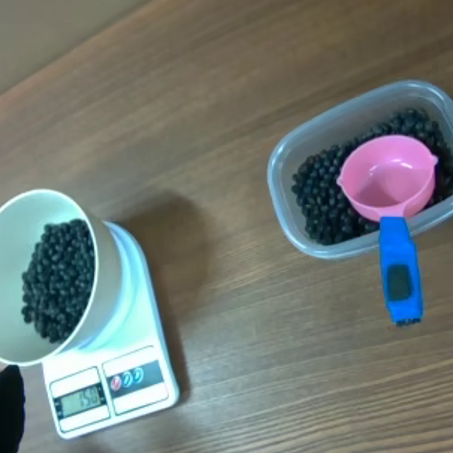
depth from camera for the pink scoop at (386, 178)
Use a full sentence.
The camera sees the pink scoop at (386, 178) at a depth of 41.4 centimetres.
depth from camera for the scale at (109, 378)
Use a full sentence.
The camera sees the scale at (109, 378) at a depth of 49.7 centimetres.
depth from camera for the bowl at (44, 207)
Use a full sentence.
The camera sees the bowl at (44, 207) at a depth of 49.5 centimetres.
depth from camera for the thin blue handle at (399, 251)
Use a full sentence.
The camera sees the thin blue handle at (399, 251) at a depth of 34.5 centimetres.
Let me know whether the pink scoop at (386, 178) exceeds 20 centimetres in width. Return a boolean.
False
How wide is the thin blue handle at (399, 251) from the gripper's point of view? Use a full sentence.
The thin blue handle at (399, 251) measures 2.5 centimetres across.
